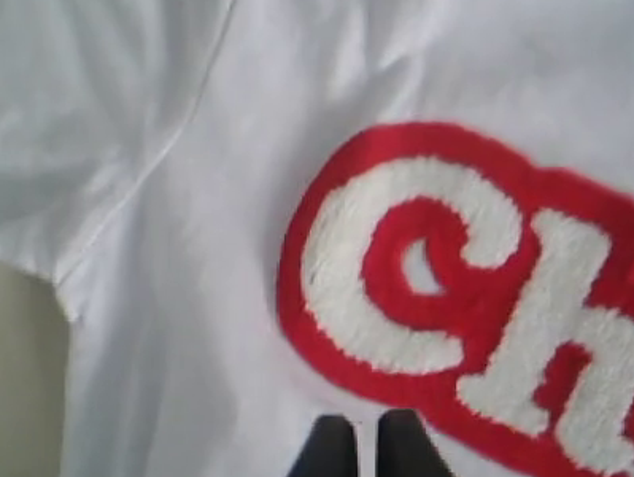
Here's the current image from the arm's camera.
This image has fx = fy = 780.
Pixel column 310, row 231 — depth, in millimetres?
236 mm
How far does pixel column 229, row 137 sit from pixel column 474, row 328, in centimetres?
9.5 cm
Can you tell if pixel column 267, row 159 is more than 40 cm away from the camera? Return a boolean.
false
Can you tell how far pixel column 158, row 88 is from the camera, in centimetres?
25.3 cm
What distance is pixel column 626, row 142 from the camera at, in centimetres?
21.4 cm
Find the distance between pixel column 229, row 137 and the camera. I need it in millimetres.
245 mm
